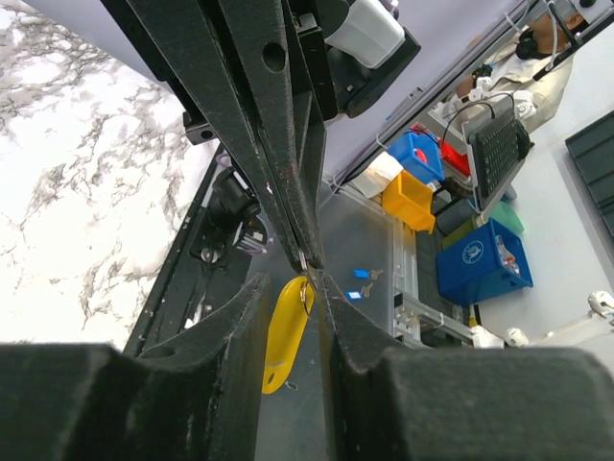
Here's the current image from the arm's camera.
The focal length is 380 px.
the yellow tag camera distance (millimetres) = 150
